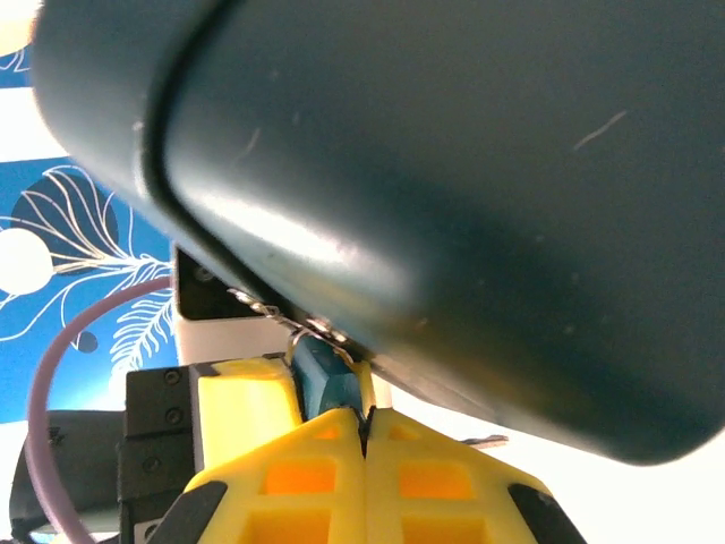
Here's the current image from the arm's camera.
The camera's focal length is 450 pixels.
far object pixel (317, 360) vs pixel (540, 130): Pixel (317, 360)
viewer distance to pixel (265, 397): 5 inches
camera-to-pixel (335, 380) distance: 4 inches
